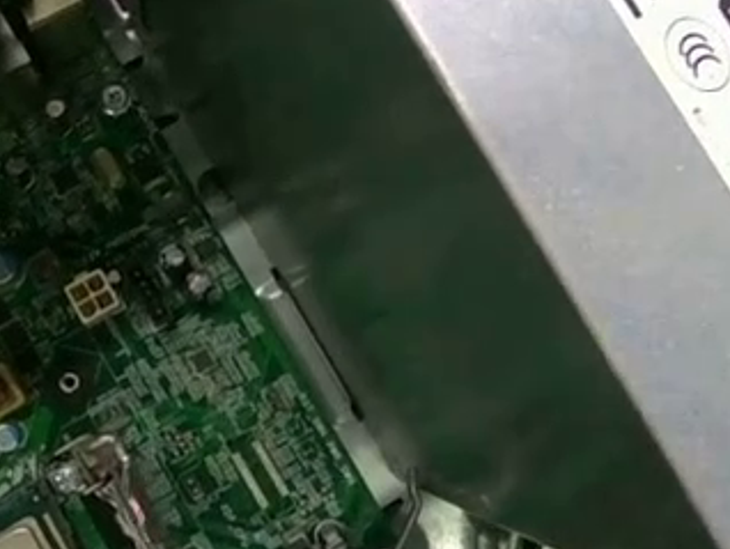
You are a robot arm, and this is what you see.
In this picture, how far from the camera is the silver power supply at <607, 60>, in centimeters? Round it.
9
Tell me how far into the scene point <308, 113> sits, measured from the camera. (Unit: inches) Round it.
5
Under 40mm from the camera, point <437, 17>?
no
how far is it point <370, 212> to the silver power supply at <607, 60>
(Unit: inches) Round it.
2
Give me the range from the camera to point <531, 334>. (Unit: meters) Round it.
0.10
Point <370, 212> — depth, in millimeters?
131
